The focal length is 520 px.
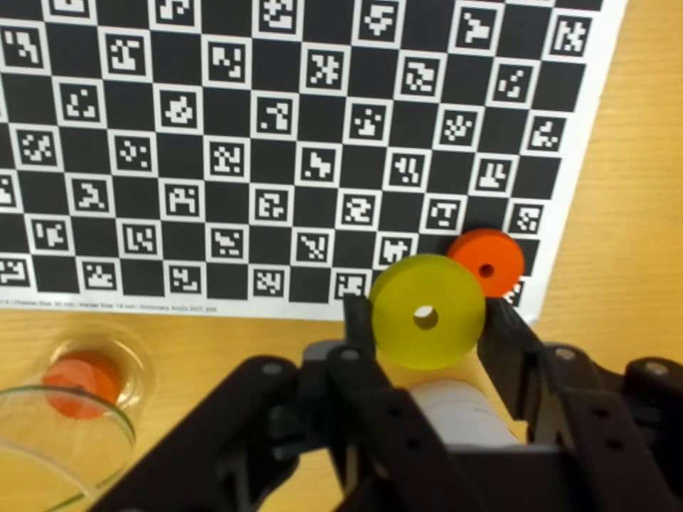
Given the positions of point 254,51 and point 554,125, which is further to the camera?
point 554,125

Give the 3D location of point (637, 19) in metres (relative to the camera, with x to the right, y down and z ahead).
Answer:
(0.130, -0.105, 0.234)

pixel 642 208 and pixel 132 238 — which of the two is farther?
pixel 642 208

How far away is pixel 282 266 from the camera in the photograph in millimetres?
251

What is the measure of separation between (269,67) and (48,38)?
0.087 metres

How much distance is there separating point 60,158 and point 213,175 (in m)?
0.065

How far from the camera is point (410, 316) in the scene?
0.551 feet

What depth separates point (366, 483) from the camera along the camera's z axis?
0.291 ft

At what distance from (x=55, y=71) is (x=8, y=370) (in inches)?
6.21

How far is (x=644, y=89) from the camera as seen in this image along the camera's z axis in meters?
0.244

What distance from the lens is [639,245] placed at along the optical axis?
0.272 meters

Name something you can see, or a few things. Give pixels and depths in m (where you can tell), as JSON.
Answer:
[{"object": "yellow disc", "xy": [426, 348], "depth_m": 0.170}, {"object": "orange disc", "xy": [82, 383]}]

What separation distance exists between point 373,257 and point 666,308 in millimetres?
166

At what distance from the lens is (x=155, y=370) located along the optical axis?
10.80 inches

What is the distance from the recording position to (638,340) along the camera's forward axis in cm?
29.2

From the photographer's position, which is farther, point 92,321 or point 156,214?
point 92,321

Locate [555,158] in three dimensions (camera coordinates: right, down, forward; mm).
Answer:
(97, -44, 239)

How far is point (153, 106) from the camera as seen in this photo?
0.217 meters
